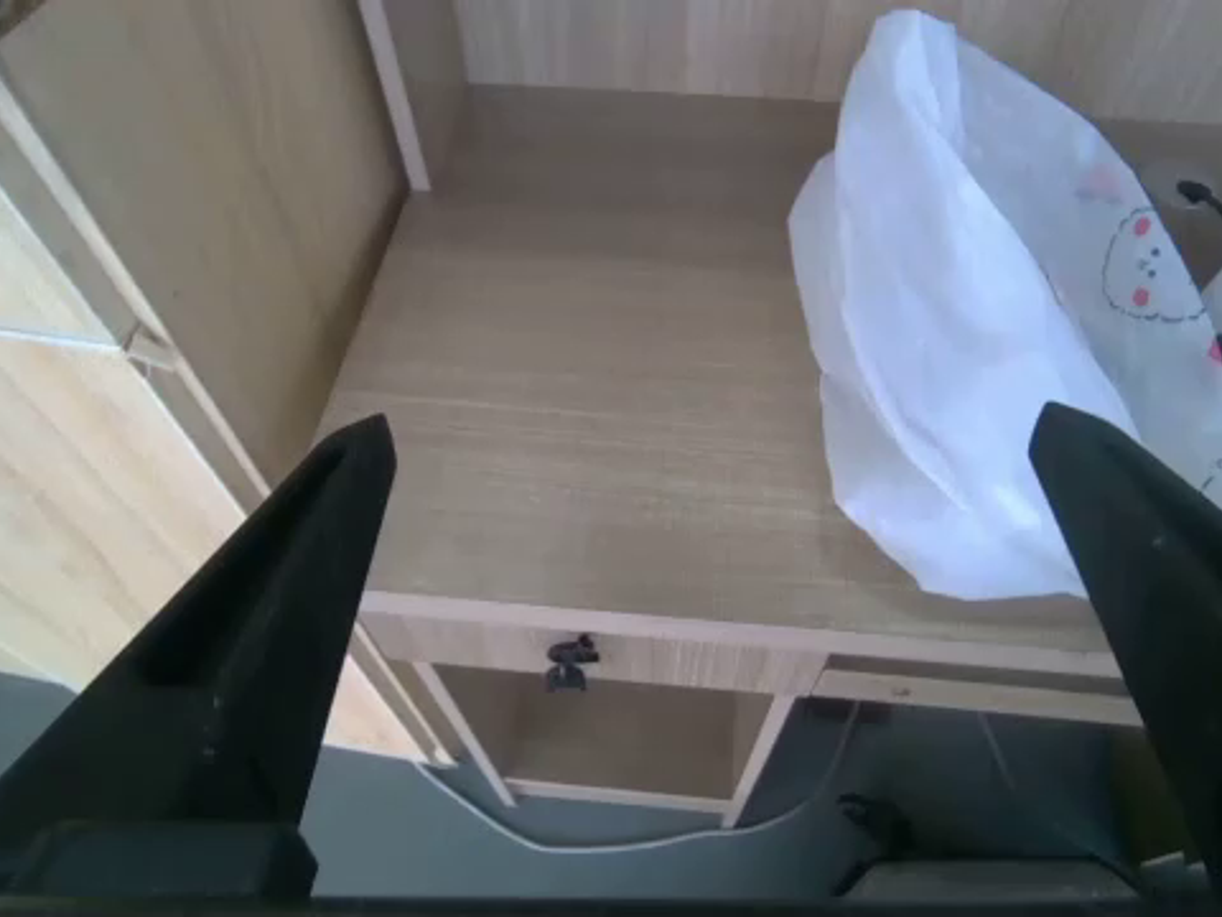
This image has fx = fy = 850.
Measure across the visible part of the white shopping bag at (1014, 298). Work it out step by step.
Physical size: about 22.3 cm
Opposite edges: (813, 340), (1182, 263)
Size in the image = sqrt((1182 - 813)^2 + (340 - 263)^2) = 377 px
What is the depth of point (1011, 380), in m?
0.389
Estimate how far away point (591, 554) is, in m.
0.449
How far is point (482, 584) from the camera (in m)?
0.439
